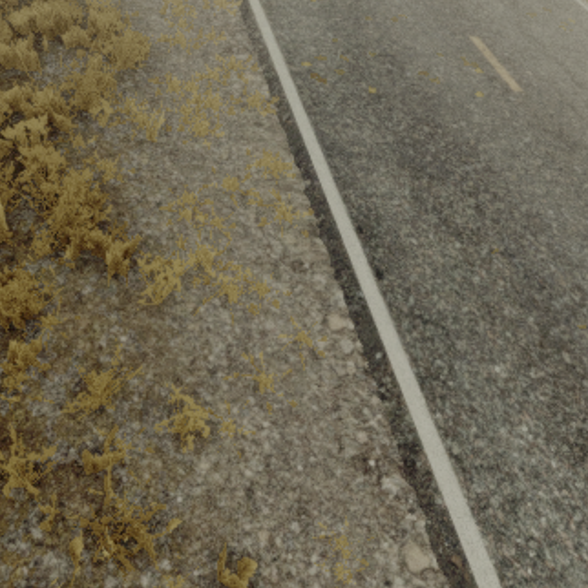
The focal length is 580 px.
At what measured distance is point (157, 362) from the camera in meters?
5.14

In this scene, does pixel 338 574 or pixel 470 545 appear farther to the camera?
pixel 470 545

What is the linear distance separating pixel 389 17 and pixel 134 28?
14.2 ft

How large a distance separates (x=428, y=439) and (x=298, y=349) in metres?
1.28

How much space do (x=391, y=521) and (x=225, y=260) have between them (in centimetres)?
267

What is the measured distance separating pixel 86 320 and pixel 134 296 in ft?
1.65

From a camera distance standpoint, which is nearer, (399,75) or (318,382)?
(318,382)

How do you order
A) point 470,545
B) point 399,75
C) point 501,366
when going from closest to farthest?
point 470,545
point 501,366
point 399,75

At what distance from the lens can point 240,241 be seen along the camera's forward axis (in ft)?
20.3

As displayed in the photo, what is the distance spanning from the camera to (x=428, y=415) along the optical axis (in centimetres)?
549

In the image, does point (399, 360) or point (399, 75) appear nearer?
point (399, 360)

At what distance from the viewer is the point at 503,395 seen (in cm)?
579

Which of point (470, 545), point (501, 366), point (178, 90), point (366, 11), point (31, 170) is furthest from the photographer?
point (366, 11)

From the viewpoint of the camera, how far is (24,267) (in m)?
5.25

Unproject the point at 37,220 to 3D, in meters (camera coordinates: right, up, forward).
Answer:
(-2.61, 0.74, 5.57)

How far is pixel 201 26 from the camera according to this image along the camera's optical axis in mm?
8412

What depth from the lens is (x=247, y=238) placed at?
6.23m

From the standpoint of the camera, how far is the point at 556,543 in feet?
16.9

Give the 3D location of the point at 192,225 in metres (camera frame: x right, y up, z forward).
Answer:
(-1.10, 0.74, 6.11)

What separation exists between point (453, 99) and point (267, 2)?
336cm

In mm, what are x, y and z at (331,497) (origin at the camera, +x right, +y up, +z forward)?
(238, -1532, 4988)

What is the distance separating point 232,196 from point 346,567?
3.62 m

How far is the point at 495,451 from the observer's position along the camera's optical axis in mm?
5455
